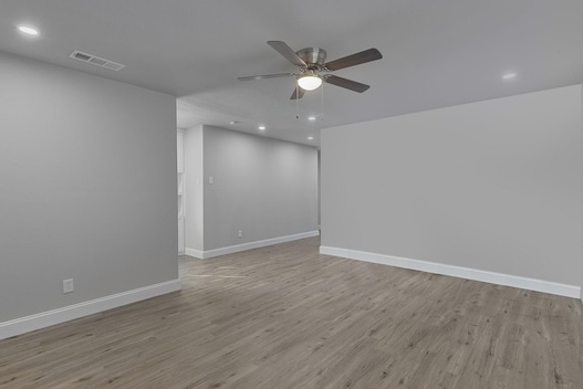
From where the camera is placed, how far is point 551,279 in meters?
3.80

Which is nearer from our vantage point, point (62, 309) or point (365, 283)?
point (62, 309)

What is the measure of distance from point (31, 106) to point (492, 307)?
522 cm

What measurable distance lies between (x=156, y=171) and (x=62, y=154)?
1.00 m

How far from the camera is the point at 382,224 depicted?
5.30 meters

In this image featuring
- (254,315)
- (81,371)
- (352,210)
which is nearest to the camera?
(81,371)

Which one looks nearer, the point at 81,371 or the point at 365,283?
the point at 81,371

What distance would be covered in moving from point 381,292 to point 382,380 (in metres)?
1.85

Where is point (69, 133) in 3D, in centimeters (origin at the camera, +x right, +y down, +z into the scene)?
(-231, -64, 306)

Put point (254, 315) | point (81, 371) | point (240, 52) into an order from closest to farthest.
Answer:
point (81, 371), point (240, 52), point (254, 315)

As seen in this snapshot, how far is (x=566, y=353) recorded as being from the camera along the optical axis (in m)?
2.49

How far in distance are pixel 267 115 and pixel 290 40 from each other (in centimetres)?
245

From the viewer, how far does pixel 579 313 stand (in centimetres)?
323

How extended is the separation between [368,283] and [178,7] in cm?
387

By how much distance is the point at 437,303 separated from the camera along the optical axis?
139 inches

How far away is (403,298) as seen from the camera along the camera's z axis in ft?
12.1

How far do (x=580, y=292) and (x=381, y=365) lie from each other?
9.93ft

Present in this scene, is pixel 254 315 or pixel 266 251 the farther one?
pixel 266 251

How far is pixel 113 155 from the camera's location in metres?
3.40

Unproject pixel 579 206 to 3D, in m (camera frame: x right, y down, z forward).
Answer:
(3.41, 0.13, 3.61)

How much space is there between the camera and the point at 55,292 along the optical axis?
2995mm

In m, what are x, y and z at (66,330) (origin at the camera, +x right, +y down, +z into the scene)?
(-2.15, 1.30, 2.85)

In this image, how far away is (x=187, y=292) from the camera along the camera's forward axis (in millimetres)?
3926
